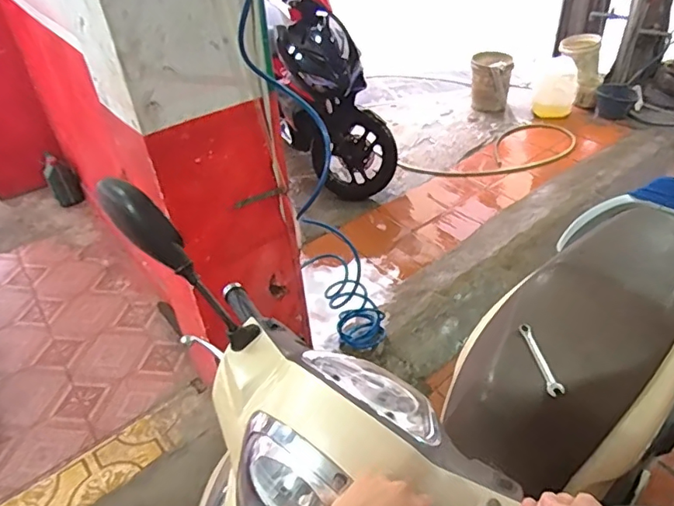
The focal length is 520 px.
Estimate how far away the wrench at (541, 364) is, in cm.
103.6
